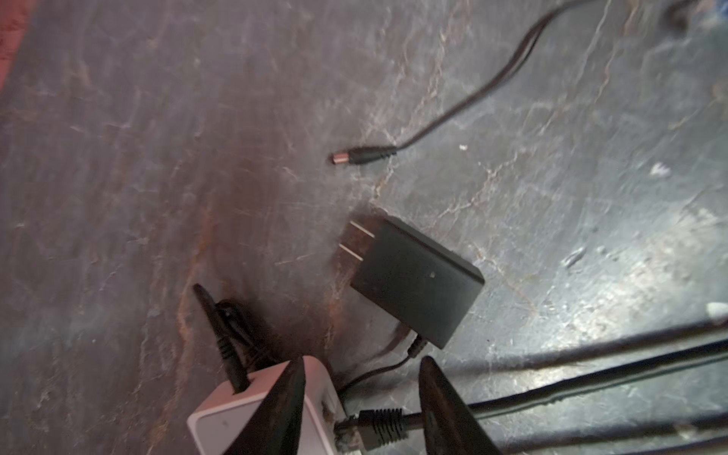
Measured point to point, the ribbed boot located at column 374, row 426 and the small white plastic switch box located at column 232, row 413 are 0.069 m apart.
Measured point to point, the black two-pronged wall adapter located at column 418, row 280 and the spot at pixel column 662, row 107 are 0.125 m apart.
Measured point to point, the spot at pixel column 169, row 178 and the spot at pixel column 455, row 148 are 0.189 m apart.
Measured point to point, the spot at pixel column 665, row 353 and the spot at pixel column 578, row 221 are 0.057 m apart.
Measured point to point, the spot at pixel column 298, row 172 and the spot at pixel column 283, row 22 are 0.086 m apart.
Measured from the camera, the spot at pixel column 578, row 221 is 0.118 m away.
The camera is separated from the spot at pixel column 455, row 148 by 0.131 m.
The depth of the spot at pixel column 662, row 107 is 0.109 m.
